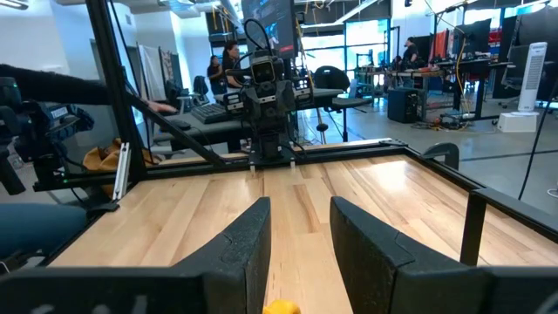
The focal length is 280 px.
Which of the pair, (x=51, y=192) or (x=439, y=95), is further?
(x=439, y=95)

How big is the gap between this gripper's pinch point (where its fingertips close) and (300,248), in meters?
0.331

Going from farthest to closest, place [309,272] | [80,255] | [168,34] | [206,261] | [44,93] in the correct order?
[168,34] > [44,93] > [80,255] > [309,272] > [206,261]

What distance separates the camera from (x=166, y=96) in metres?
4.707

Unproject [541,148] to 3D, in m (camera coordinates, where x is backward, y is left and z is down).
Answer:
(-3.200, -3.019, -0.135)

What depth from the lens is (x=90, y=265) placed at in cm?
42.1

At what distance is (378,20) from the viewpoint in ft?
16.597

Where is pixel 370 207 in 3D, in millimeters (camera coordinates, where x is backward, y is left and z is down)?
(-515, -171, 85)

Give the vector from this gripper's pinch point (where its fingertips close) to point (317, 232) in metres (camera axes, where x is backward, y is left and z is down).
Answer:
(-0.344, -0.055, 0.096)

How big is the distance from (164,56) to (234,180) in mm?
5044

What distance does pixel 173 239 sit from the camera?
0.472 m

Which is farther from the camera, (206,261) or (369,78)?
(369,78)

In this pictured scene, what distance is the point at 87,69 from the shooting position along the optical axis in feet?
14.479

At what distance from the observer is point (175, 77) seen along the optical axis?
16.947ft

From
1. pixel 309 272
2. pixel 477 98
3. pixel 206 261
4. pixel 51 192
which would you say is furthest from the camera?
pixel 477 98

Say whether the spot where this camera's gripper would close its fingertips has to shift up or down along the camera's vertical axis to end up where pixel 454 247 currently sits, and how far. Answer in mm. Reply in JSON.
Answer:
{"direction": "down", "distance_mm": 101}

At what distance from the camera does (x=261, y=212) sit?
0.090 metres

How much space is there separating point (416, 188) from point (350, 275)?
1.795 ft

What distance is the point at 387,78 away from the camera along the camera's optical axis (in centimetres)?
527.5

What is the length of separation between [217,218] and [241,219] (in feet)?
1.525

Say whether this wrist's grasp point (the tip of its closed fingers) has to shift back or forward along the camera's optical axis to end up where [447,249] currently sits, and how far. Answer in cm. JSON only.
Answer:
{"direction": "forward", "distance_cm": 27.4}

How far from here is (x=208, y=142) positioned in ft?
3.383

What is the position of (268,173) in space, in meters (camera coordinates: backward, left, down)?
(-0.736, 0.021, 0.033)

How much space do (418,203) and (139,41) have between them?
225.43 inches

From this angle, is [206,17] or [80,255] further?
[206,17]

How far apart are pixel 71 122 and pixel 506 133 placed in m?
4.862

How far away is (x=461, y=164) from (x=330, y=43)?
3.200 m
